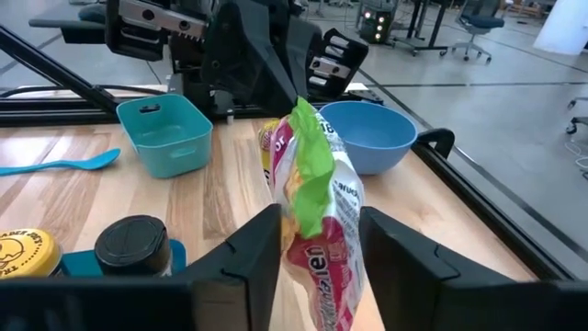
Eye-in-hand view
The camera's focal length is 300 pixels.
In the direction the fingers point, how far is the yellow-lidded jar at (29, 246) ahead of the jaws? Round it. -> 6 cm.
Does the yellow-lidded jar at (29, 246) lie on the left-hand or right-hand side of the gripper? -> Left.
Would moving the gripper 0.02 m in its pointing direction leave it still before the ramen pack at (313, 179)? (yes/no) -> No.
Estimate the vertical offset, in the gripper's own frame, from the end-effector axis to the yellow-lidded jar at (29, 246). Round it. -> Down 5 cm.
